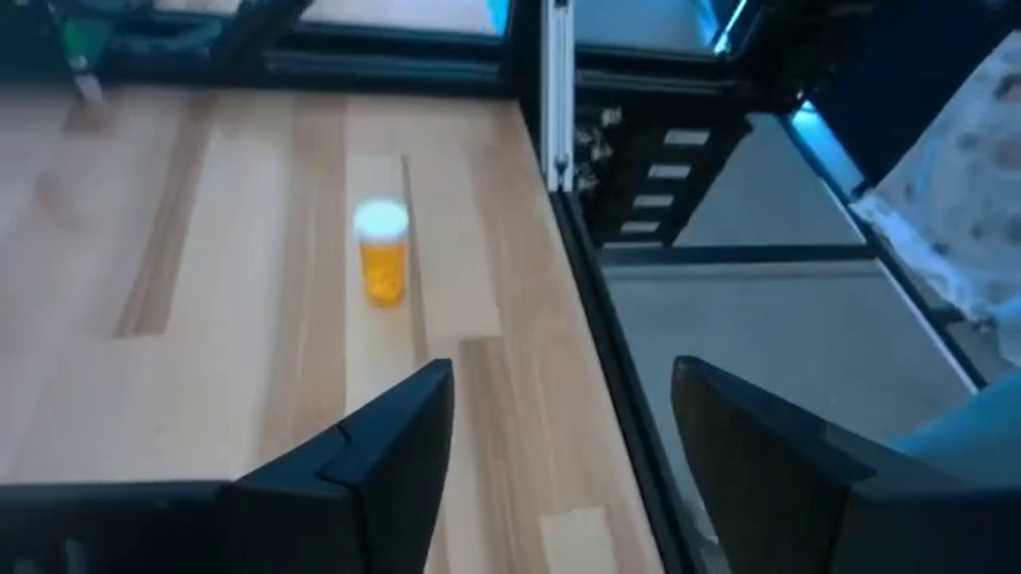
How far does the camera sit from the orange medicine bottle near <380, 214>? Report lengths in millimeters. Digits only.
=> 261
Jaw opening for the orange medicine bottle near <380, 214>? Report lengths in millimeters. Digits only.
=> 24
